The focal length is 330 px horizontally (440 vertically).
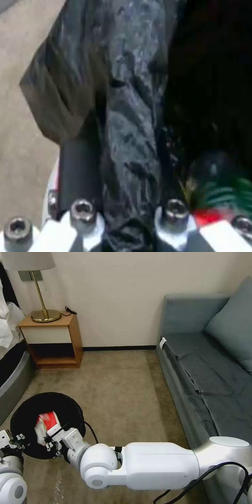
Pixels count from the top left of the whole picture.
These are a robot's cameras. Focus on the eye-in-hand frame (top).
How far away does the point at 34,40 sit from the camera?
2.250 feet

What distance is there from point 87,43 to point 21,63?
0.552 m

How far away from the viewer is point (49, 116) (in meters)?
0.168

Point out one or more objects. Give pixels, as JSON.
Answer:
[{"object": "black liner", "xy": [132, 59]}, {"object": "green-labelled bottle", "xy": [222, 191]}]

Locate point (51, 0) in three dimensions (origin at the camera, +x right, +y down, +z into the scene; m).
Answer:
(-0.180, -0.225, 0.766)

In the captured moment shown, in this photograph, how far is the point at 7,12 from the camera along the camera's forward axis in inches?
27.70

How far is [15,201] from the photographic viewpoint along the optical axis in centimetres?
49.2

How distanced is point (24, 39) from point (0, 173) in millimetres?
263

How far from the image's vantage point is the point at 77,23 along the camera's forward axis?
137 mm

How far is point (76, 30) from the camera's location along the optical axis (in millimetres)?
137

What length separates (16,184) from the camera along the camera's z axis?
0.507m

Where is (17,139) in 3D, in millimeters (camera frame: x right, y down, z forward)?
(-191, 18, 549)

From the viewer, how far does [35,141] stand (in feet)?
1.831
